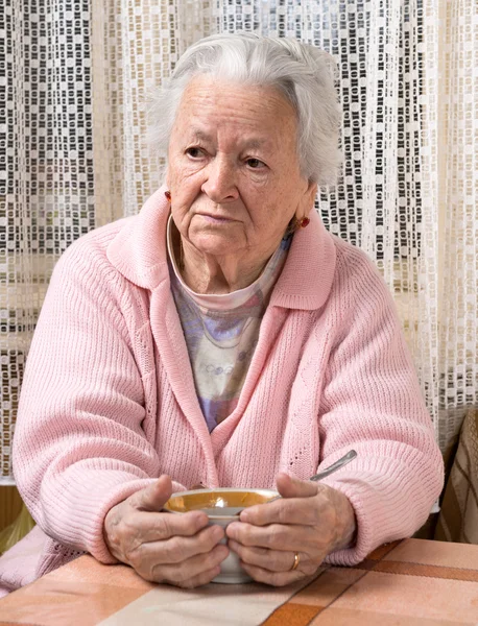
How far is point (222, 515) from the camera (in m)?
1.21
